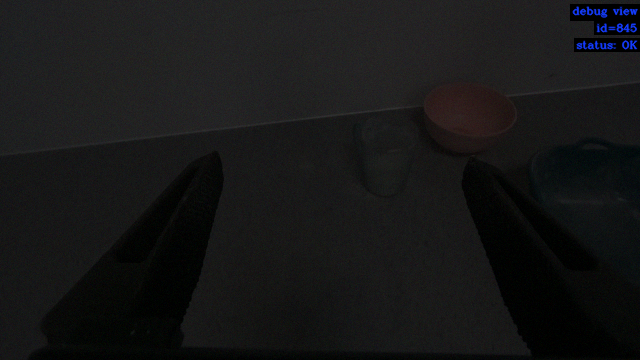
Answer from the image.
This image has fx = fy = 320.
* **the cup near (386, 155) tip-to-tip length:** 12.5 cm.
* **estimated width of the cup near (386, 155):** 7.7 cm.
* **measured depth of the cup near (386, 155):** 45.2 cm.
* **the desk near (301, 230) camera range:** 49.8 cm.
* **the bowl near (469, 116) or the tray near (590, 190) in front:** The tray.
